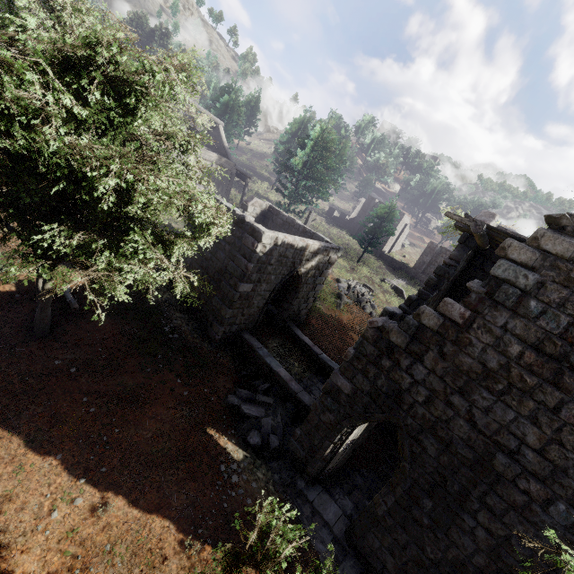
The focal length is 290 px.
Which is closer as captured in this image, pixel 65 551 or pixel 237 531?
pixel 65 551

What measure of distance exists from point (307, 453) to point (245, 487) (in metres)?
2.06

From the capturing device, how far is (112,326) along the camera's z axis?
994cm

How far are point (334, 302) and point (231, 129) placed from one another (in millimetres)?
25454

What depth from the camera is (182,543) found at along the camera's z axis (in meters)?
6.21

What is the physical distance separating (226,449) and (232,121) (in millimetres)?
35337

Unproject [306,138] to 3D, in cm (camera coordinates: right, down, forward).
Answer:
(174, -1337, 2584)

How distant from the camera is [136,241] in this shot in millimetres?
6523

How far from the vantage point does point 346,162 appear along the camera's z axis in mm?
35750

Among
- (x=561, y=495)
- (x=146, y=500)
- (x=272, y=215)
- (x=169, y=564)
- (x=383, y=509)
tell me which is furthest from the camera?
(x=272, y=215)

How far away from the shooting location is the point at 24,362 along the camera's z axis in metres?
7.68

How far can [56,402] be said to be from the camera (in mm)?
7277

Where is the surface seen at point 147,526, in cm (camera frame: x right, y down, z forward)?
(-301, 518, 620)

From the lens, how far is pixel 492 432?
6020 millimetres

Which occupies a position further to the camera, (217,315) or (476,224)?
(217,315)

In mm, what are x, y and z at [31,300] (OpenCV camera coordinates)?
(-8661, 472, 9742)

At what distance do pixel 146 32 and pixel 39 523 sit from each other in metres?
93.2

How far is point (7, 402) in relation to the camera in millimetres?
6828

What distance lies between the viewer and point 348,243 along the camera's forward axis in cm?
3831

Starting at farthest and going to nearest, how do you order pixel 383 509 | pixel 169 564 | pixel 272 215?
pixel 272 215 → pixel 383 509 → pixel 169 564

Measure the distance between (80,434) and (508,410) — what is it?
967 centimetres

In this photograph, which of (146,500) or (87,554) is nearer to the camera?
(87,554)

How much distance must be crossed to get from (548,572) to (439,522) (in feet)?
6.10
